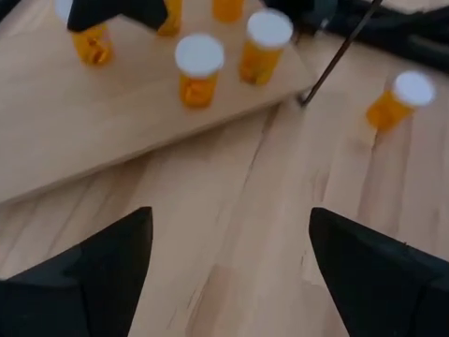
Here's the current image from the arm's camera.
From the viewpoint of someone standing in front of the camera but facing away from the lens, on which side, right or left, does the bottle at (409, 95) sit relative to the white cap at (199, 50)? Right
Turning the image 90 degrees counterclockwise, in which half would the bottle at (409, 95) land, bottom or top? Top
